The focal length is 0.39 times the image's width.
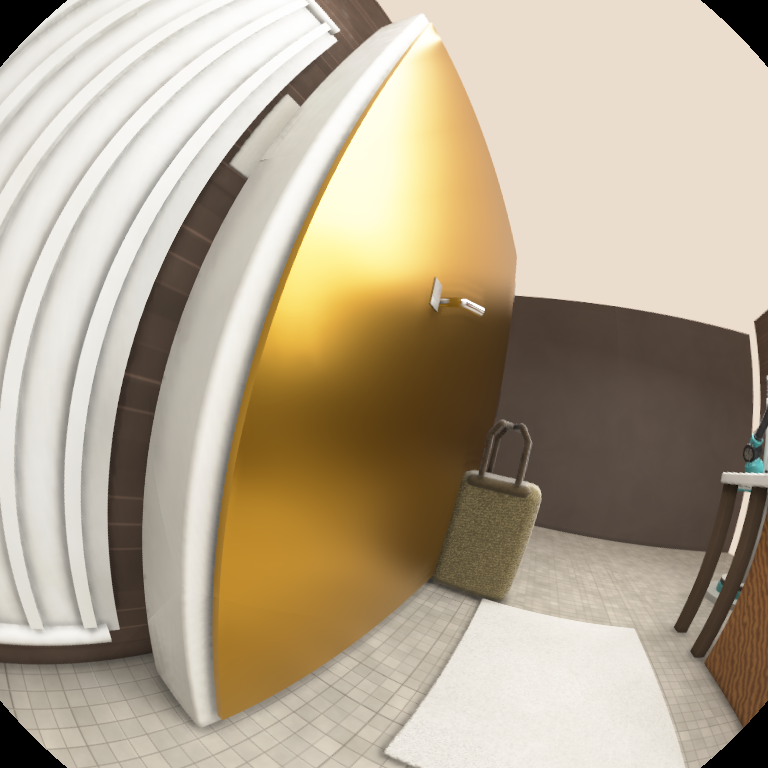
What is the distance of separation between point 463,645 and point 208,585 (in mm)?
950

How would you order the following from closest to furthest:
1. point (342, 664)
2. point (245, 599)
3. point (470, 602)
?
point (245, 599), point (342, 664), point (470, 602)

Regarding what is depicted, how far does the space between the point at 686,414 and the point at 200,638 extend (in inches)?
159.55

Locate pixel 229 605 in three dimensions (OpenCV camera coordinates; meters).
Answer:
(-0.233, 0.334, 0.323)

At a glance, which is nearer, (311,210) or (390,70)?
(311,210)

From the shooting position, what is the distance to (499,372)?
1.772m

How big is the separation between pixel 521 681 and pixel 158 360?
131.6cm

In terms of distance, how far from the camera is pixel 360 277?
0.495 metres

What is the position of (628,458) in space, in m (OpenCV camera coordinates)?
(2.605, 0.794, 2.383)

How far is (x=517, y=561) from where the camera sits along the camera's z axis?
112.4 centimetres

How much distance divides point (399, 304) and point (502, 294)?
4.026 feet

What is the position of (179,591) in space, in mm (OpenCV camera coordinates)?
(-291, 295, 283)

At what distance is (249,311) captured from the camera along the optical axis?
348 millimetres

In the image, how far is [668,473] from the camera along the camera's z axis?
2084 millimetres

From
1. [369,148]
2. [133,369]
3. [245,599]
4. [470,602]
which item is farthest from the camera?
[470,602]

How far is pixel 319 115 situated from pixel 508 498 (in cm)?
148.5

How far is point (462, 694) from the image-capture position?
50.5cm

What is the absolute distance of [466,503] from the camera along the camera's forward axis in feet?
4.271

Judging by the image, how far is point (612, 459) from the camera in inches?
97.55

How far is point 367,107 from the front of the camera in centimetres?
42.4

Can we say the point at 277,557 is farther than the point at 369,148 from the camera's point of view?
No

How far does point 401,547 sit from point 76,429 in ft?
2.913

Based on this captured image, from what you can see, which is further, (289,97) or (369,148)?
(289,97)
